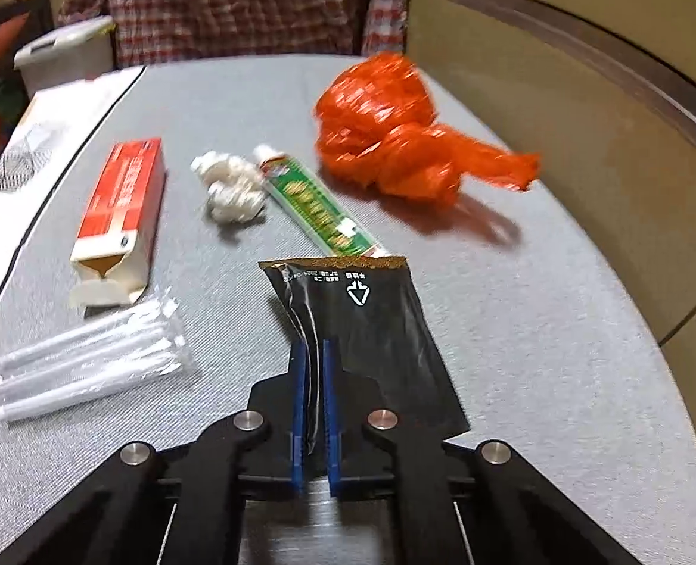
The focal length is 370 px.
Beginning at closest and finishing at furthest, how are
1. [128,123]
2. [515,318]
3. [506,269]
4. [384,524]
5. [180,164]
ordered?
[384,524] → [515,318] → [506,269] → [180,164] → [128,123]

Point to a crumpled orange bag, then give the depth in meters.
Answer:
[397,133], 0.186 meters

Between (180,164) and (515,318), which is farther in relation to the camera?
(180,164)

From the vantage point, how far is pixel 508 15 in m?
0.273

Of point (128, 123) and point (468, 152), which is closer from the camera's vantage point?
point (468, 152)

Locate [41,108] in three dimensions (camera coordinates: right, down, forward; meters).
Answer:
(-0.333, -0.189, 0.261)

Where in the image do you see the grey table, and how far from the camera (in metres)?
(552, 347), 0.164 metres

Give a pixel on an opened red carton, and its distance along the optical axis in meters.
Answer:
(123,211), 0.152 meters

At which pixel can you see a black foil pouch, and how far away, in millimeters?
(366, 312), 143 millimeters

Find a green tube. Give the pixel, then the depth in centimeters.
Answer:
[319, 204], 20.1 centimeters

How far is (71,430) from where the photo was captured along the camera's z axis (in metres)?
0.106

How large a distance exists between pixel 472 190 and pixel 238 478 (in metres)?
0.234

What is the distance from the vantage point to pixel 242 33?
0.711 meters

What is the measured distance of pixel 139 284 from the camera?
0.151 m

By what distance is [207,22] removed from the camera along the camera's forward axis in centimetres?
67.6

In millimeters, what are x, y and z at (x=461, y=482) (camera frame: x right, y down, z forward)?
(24, 42, 66)

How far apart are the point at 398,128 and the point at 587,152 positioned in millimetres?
171

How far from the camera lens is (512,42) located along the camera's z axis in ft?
0.925

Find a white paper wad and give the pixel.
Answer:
(229,184)

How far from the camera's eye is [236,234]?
0.185 meters

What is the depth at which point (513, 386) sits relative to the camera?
14.8 cm

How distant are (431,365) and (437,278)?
0.056 meters

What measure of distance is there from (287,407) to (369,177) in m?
0.150
